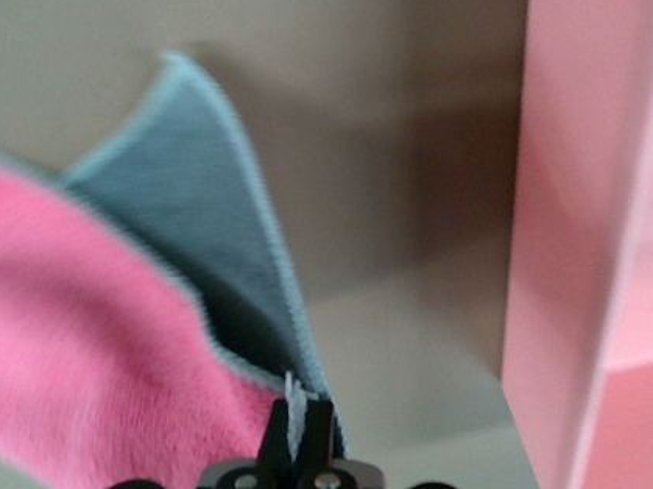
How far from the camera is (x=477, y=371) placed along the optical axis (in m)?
0.377

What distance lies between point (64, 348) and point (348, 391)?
0.543 ft

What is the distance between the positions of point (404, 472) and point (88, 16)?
1.153 ft

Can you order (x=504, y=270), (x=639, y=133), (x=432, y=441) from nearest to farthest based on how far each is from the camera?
1. (x=639, y=133)
2. (x=504, y=270)
3. (x=432, y=441)

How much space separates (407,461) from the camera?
0.422 meters

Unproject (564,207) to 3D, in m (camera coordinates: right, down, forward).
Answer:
(0.094, -0.014, 0.233)

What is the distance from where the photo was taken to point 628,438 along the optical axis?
1.161 ft

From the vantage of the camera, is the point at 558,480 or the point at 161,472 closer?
the point at 161,472

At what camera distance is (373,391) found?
14.64 inches

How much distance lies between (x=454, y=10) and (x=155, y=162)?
140 mm

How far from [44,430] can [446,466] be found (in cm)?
27.2

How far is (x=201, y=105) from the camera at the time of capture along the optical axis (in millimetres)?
247

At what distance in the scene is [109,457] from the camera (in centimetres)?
27.2

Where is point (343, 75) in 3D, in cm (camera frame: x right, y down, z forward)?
(0.7, -7.1, 24.9)

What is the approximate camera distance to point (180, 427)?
0.267 m

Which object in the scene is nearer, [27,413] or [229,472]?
[229,472]

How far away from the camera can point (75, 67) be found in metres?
0.231

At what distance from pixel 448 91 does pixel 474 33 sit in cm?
2.7

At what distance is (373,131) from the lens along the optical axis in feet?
0.876

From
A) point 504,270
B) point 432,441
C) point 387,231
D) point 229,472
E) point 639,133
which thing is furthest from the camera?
point 432,441

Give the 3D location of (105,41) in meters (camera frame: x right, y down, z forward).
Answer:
(-0.084, -0.077, 0.227)

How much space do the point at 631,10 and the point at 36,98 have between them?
21.2 centimetres

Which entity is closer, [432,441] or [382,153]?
[382,153]
